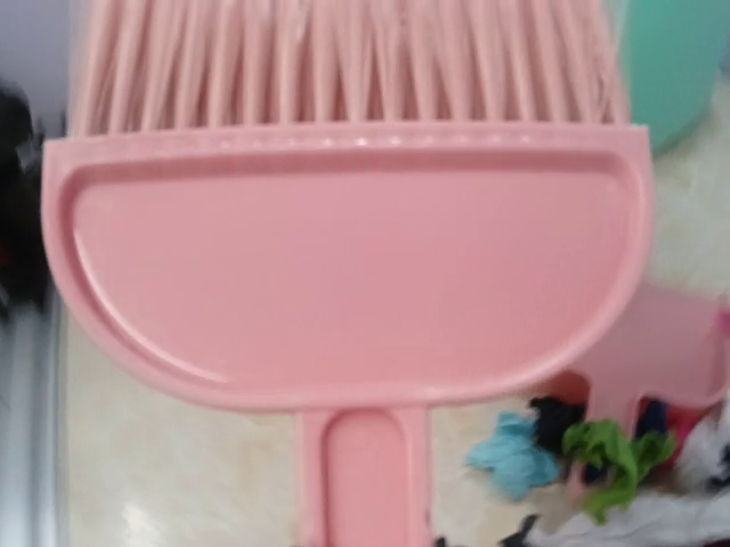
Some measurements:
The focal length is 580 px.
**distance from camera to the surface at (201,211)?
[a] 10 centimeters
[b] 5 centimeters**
[a]

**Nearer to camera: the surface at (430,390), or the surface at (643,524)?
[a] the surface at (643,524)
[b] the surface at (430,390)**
[b]

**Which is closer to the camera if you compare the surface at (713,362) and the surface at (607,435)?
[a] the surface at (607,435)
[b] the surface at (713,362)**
[a]

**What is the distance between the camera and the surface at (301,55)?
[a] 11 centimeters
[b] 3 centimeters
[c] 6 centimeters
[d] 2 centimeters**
[a]

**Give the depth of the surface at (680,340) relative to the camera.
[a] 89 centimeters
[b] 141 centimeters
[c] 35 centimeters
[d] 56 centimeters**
[c]

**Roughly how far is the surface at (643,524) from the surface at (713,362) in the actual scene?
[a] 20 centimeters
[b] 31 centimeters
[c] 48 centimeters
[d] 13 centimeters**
[d]

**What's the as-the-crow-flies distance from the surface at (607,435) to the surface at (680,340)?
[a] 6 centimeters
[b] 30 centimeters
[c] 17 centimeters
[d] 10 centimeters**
[c]

